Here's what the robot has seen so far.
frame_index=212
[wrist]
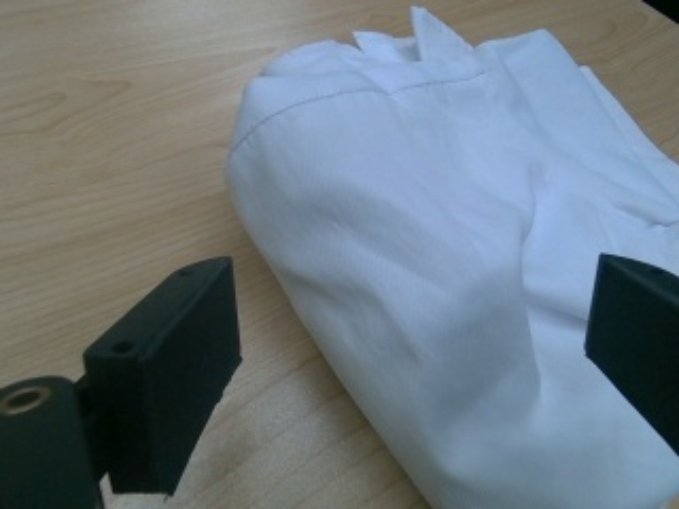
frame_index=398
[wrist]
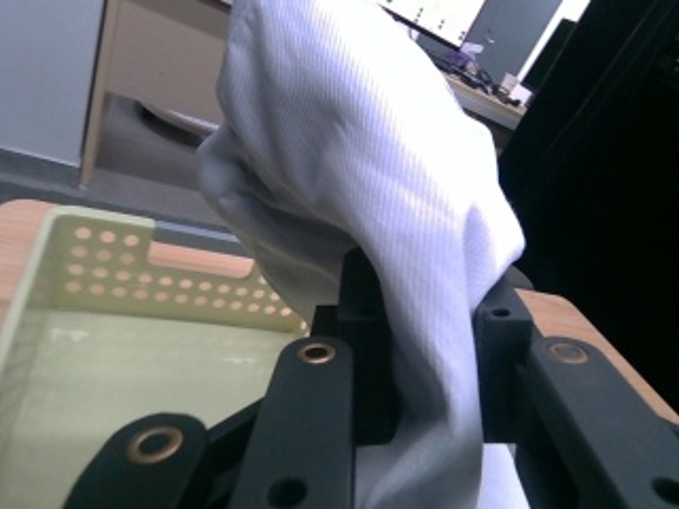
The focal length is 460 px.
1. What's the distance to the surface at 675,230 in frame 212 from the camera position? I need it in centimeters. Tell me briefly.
Its depth is about 16 cm.
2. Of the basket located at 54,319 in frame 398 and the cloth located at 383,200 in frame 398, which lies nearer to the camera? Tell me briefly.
Should be the cloth.
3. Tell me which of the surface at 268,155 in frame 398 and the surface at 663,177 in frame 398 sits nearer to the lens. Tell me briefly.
The surface at 268,155 in frame 398, by the look of it.
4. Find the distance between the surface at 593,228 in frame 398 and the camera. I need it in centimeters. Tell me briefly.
Roughly 143 cm from the viewpoint.
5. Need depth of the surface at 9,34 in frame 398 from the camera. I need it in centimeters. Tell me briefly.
Estimated at 122 cm.
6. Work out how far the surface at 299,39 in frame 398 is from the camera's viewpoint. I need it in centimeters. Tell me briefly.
Roughly 8 cm from the viewpoint.
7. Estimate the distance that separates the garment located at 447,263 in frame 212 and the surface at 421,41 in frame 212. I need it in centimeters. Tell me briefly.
About 12 cm.
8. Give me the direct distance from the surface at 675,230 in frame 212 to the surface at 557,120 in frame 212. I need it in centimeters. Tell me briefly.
6 cm
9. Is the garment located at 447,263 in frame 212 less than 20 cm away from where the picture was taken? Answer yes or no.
Yes.
